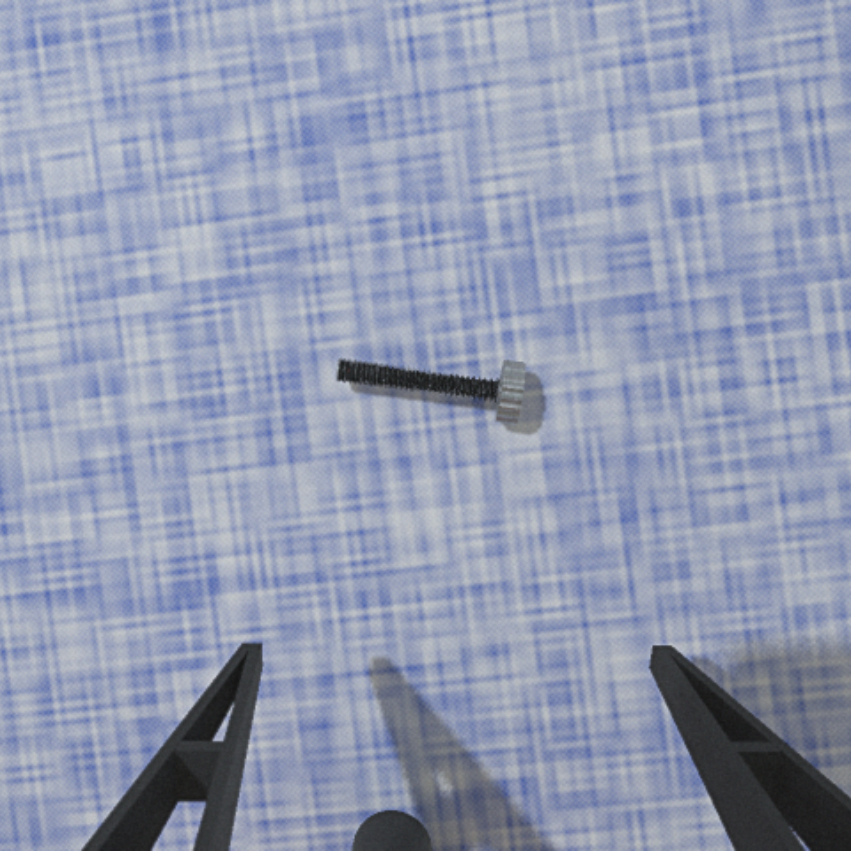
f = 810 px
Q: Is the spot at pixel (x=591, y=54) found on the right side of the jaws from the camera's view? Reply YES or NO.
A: YES
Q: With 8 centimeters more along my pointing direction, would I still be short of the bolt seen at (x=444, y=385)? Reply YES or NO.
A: NO
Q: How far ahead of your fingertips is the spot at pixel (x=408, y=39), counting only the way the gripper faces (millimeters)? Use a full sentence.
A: Only counting the approach direction, the spot at pixel (x=408, y=39) is forward of the fingertip plane by 69 millimeters.
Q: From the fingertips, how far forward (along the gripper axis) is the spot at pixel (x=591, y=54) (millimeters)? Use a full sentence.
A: The forward offset of the spot at pixel (x=591, y=54) from the gripper's fingertips along the approach axis is 64 millimeters.
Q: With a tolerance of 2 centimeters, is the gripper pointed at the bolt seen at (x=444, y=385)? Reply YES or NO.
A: NO
